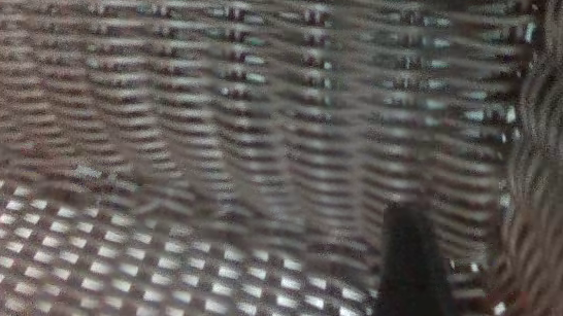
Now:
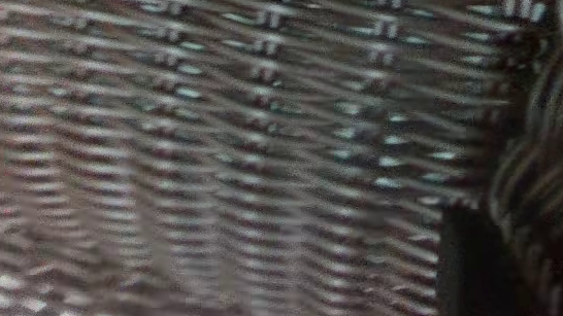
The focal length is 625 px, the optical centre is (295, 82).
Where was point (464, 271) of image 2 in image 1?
on the gripper
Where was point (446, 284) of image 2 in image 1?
on the gripper
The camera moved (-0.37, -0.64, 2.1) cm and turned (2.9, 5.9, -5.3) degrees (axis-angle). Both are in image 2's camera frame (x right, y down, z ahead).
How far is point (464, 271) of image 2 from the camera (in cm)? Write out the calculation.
In image 1: it moves with the camera, so can't triangulate
Depth by eye ≈ 10.4 cm
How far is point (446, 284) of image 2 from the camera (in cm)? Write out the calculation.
In image 1: it moves with the camera, so can't triangulate
Depth by eye ≈ 12.3 cm
